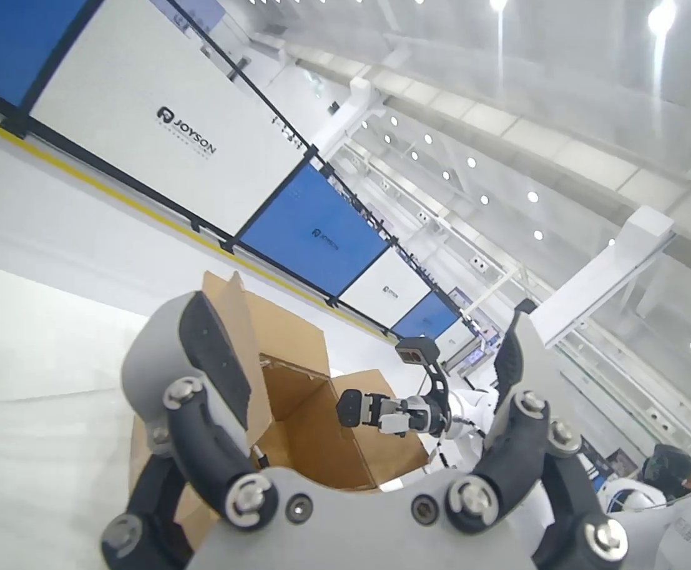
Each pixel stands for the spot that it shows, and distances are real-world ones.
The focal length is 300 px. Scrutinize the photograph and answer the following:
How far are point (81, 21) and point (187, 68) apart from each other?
0.554 metres

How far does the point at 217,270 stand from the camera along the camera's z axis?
230.4 centimetres

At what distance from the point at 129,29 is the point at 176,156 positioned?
72.2 cm

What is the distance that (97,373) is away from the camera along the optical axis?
0.449m

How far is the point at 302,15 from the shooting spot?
7.165 m

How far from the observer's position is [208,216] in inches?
98.30

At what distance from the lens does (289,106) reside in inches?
289.42

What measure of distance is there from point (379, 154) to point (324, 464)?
8812mm

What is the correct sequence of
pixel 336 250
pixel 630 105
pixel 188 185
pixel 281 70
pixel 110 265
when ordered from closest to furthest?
pixel 110 265 < pixel 188 185 < pixel 336 250 < pixel 630 105 < pixel 281 70

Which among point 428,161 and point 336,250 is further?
point 428,161

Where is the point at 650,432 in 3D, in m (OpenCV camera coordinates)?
(6.753, 3.264, 5.632)

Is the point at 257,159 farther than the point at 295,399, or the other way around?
the point at 257,159

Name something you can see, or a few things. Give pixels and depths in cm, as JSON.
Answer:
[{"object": "ceiling", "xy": [517, 126], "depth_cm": 675.7}]

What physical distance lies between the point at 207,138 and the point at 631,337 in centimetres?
927.3

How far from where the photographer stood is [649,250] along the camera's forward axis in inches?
194.18

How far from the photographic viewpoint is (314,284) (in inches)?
135.97

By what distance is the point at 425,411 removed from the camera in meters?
0.415

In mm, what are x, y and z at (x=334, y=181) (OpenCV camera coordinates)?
(-102, -976, 2869)
